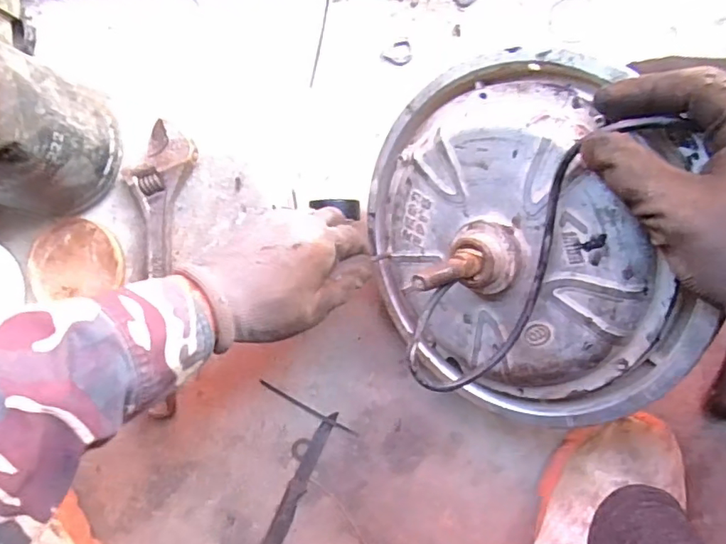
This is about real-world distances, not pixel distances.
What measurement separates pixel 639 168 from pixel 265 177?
34.6 centimetres

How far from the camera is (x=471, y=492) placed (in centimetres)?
50.9

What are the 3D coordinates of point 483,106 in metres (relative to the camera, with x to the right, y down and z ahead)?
(0.080, -0.110, 0.358)

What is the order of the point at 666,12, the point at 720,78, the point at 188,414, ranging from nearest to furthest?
the point at 720,78
the point at 666,12
the point at 188,414

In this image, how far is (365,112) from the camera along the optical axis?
50.6 centimetres

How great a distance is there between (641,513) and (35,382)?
345 mm

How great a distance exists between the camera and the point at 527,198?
0.341 metres

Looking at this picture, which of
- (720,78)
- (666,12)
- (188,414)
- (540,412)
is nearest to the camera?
(720,78)

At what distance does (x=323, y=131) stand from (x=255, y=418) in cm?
28.9

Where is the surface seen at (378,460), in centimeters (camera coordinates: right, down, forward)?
(1.5, 18.1, 51.8)

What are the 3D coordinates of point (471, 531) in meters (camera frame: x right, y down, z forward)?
(0.102, 0.245, 0.510)

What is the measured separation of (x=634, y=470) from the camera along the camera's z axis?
43.9 cm

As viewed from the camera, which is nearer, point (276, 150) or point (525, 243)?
point (525, 243)

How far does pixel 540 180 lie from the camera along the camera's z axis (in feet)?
1.090

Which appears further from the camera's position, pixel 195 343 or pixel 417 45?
pixel 417 45

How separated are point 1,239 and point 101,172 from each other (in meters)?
0.158

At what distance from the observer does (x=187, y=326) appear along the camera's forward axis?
343mm

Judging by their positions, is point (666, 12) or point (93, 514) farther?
point (93, 514)

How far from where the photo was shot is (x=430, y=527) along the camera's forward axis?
51.4 centimetres

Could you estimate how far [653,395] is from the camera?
337 millimetres

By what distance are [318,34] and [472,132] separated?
0.231 metres

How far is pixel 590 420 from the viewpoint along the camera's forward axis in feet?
1.220

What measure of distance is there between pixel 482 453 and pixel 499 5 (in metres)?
0.408
